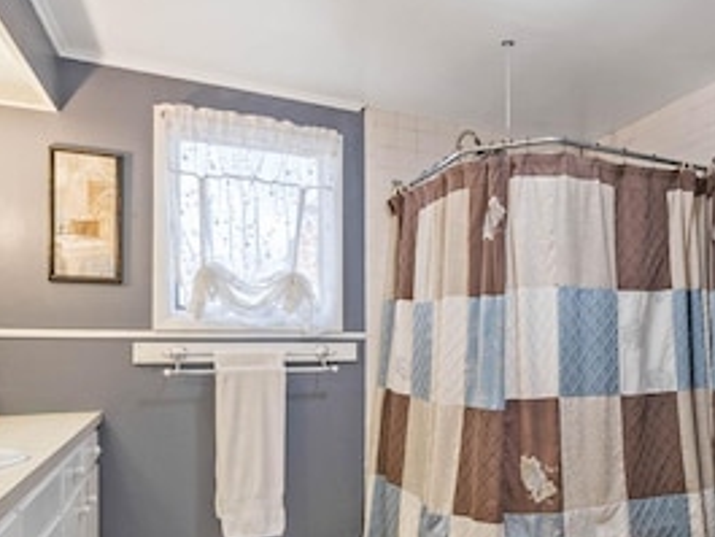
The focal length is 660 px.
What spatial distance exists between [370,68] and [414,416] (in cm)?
153

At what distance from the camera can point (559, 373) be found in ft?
7.73

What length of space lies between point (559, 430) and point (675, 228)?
3.30 feet

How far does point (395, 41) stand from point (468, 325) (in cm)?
116

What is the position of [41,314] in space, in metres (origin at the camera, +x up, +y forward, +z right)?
(-0.22, 3.15, -1.19)

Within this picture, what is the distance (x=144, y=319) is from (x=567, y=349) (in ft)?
6.11

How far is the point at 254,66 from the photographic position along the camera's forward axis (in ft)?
10.6

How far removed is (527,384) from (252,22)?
5.64 feet

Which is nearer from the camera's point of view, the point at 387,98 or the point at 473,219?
the point at 473,219

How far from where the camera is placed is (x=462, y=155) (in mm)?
2669

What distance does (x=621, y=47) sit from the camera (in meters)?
2.55

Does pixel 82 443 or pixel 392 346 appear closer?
pixel 82 443

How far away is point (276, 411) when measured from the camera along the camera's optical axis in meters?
3.18

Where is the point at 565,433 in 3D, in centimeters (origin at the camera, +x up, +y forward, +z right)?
(-62, 233, 78)

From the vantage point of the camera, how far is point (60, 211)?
10.6 ft

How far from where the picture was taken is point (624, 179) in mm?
2525

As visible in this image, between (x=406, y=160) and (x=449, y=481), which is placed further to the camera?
(x=406, y=160)

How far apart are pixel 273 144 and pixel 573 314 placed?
168 cm

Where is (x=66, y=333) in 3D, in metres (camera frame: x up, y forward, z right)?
(-0.29, 3.15, -1.11)

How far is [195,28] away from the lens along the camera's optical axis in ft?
9.61

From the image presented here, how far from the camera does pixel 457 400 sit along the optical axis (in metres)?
2.53
